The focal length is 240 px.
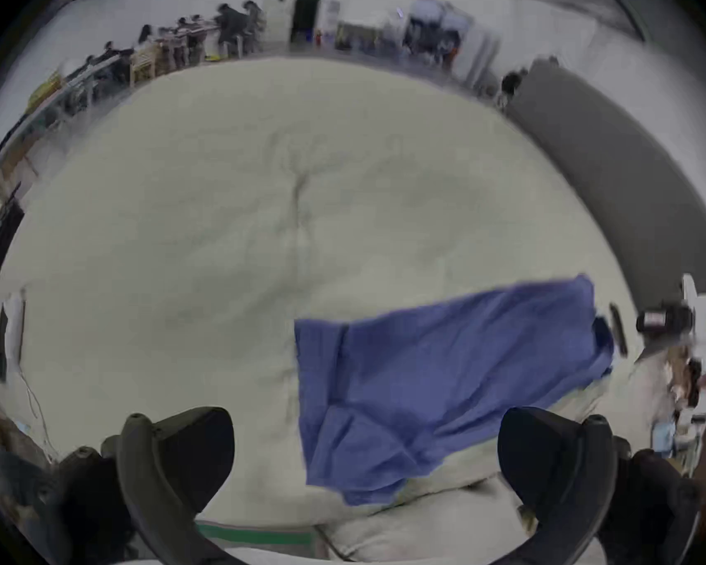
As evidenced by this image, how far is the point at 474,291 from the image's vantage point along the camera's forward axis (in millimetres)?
279

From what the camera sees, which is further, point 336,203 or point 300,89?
point 300,89

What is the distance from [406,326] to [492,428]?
6.30 inches

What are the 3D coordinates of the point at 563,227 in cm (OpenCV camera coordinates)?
(58.3, -16.2, 47.2)

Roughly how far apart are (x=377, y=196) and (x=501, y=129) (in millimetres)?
998

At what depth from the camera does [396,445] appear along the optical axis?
0.18 metres

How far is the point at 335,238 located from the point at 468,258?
0.612 ft

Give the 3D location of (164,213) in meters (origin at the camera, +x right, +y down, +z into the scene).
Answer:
(-0.254, -0.095, 0.244)

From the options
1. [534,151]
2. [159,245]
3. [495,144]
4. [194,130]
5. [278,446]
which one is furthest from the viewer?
[534,151]

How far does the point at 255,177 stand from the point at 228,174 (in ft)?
0.15

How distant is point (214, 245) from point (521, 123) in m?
1.54

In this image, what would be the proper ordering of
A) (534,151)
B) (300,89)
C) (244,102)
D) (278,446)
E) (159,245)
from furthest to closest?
1. (534,151)
2. (300,89)
3. (244,102)
4. (159,245)
5. (278,446)

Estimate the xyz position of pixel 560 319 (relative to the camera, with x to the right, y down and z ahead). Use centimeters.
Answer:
(35.0, 5.9, 29.2)

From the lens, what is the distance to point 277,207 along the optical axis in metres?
0.28

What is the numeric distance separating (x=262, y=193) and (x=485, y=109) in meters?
1.44

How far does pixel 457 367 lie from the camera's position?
0.23m

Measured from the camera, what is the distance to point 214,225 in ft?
0.82

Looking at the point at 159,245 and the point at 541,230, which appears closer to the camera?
the point at 159,245

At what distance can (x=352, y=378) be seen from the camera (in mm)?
203

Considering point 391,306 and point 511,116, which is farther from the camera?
point 511,116

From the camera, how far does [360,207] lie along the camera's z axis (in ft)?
1.01

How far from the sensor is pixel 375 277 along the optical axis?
258mm

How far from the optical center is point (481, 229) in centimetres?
34.8
